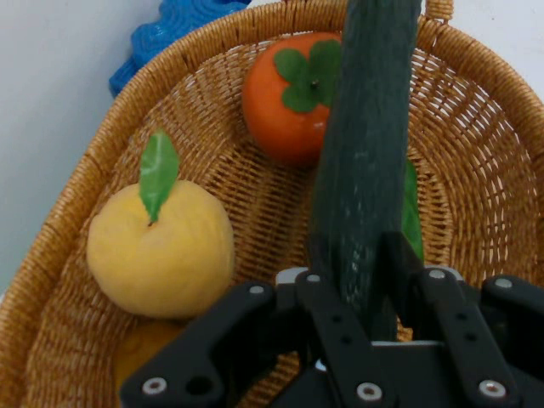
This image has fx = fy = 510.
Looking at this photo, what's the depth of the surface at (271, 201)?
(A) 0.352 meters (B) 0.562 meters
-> A
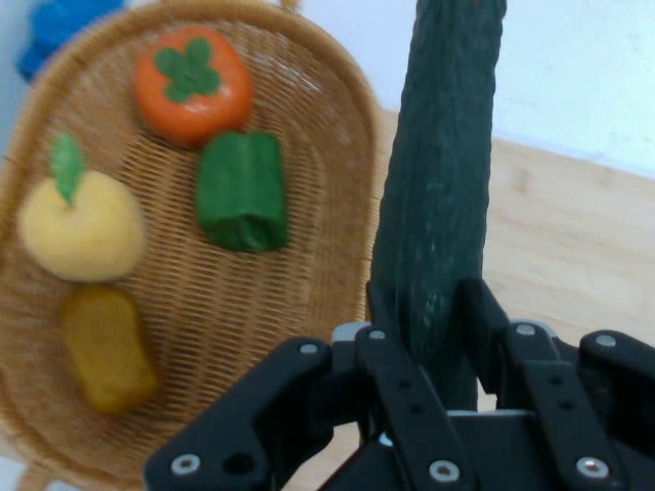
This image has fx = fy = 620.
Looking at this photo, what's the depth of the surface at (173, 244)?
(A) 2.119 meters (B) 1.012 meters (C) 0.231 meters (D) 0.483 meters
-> D
